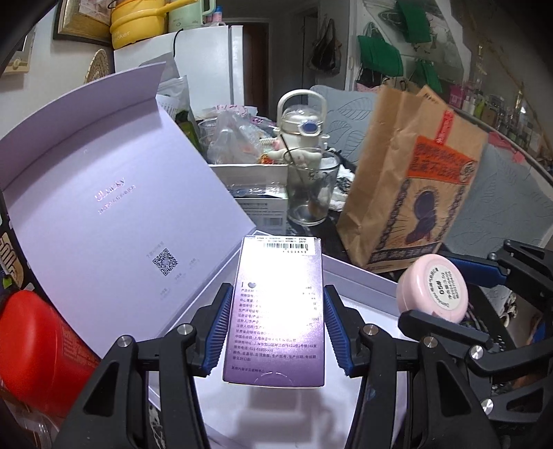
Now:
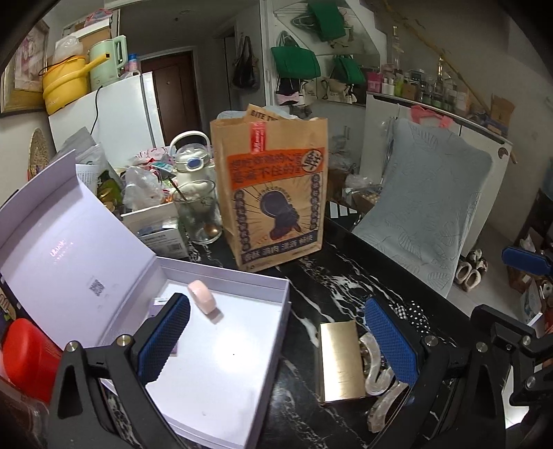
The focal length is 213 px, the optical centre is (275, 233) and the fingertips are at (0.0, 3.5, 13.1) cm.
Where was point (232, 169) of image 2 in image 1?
[415, 152]
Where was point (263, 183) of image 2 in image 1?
[428, 179]
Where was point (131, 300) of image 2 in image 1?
[214, 287]
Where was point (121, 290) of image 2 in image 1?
[202, 272]
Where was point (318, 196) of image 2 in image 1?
[456, 209]
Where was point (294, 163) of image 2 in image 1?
[457, 169]
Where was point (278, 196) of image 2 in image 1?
[431, 198]
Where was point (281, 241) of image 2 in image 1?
[409, 247]
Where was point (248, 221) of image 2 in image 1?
[398, 216]
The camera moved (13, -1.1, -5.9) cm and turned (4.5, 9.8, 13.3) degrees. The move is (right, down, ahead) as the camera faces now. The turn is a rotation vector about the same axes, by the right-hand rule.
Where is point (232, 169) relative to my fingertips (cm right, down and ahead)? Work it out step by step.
In image 1: (415, 152)
Lens distortion: too large to triangulate
Estimated depth ≈ 23.6 cm
Right of the camera ≈ -5.1 cm
Down from the camera ≈ -7.5 cm
From the fingertips = (right, down, depth) − fingertips = (-5.1, -7.5, 23.6) − (0.0, 3.5, 13.1) = (-5.1, -11.0, 10.5) cm
Between the fingers? no
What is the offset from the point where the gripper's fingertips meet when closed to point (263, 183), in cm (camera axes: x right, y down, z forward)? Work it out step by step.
In image 1: (428, 179)
Lens distortion: too large to triangulate
Estimated depth ≈ 26.8 cm
Right of the camera ≈ -1.6 cm
Down from the camera ≈ -6.5 cm
From the fingertips = (right, down, depth) − fingertips = (-1.6, -6.5, 26.8) − (0.0, 3.5, 13.1) = (-1.6, -10.0, 13.7) cm
Between the fingers? no
